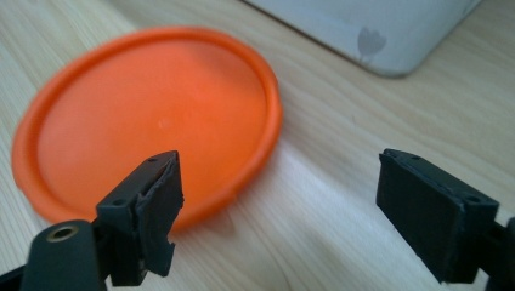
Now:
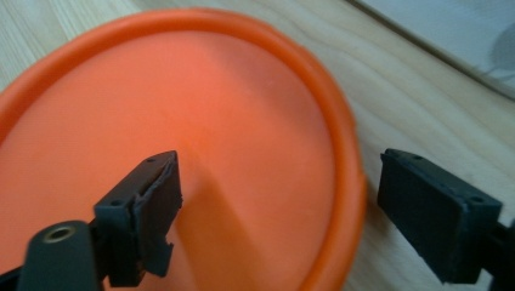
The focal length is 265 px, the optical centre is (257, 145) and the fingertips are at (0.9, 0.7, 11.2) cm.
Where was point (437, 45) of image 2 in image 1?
[333, 45]
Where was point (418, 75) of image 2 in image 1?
[324, 64]
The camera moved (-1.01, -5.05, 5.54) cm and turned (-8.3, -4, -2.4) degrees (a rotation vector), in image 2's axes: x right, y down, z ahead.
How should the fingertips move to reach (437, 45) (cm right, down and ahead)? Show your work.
In image 1: (333, 45)
Lens distortion: small
Without the rotation = (333, 45) rotated by (8.3, 4, 2.4) degrees = (365, -1)
Disparity in x = 365 - 437 = -72 px
Pixels from centre = 365 - 257 = 108 px
Depth = (focal length * move right - pixels from centre * move ahead) / disparity = (265 * (-1.01) - 108 * 5.54) / (-72) = (-267.65 - 598.32) / (-72) = -865.97 / (-72) = 12.0 cm
Right of the camera: about 8.3 cm
Down from the camera: about -4.6 cm
From the fingertips = (right, down, depth) - fingertips = (8.3, -4.6, 12.0) - (0.9, 0.7, 11.2) = (7.4, -5.3, 0.8) cm
Would the fingertips close on that exact spot? no
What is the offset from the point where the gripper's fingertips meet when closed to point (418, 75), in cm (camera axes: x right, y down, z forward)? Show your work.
In image 1: (324, 64)
Lens distortion: small
Without the rotation = (324, 64) rotated by (8.3, 4, 2.4) degrees = (353, 21)
Disparity in x = 353 - 418 = -65 px
Pixels from centre = 353 - 257 = 96 px
Depth = (focal length * move right - pixels from centre * move ahead) / disparity = (265 * (-1.01) - 96 * 5.54) / (-65) = (-267.65 - 531.84) / (-65) = -799.49 / (-65) = 12.3 cm
Right of the camera = (x - centre x) * depth / focal length = (418 - 257) * 12.3 / 265 = 7.5 cm
Down from the camera = (y - centre y) * depth / focal length = (75 - 145) * 12.3 / 265 = -3.2 cm
From the fingertips = (right, down, depth) - fingertips = (7.5, -3.2, 12.3) - (0.9, 0.7, 11.2) = (6.6, -3.9, 1.1) cm
Would the fingertips close on that exact spot? no
